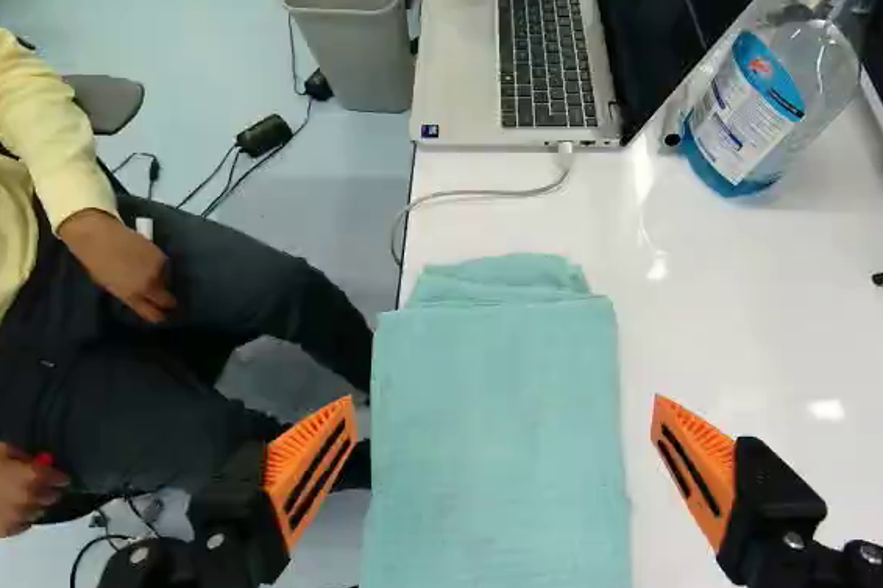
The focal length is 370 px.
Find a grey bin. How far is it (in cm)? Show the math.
Pixel: (353, 33)
Endpoints: (304, 38), (407, 38)
Size in the image = 407 - 304 = 103 px
Physical size: about 32.8 cm
Distance from the camera = focal length * physical size / size in the image = 370 * 32.8 / 103 = 117.8 cm
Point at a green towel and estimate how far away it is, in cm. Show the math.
Pixel: (500, 496)
Endpoints: (372, 442), (620, 437)
Size in the image = sqrt((620 - 372)^2 + (442 - 437)^2) = 248 px
Physical size: about 18.7 cm
Distance from the camera = focal length * physical size / size in the image = 370 * 18.7 / 248 = 27.9 cm
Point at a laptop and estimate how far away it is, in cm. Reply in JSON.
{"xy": [521, 60], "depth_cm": 42.7}
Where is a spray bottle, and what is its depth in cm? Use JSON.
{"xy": [771, 97], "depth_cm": 29.1}
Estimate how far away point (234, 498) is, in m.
0.105
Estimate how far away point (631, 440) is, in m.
0.290
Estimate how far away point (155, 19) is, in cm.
168.2
